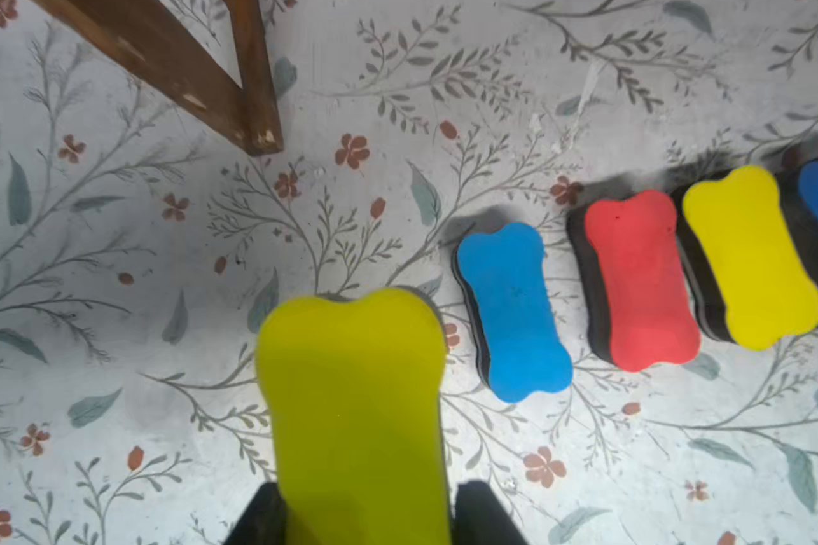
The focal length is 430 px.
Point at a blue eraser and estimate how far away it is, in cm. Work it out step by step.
Position in the image: (528, 363)
Opposite edges: (494, 233), (532, 391)
Size in the image = √((532 - 494)² + (391 - 233)²) = 163 px
Real size ≈ 6.5 cm
Depth = focal length · real size / size in the image = 430 · 6.5 / 163 = 17.1 cm
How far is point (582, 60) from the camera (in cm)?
20.1
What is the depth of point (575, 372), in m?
0.199
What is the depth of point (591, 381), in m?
0.198
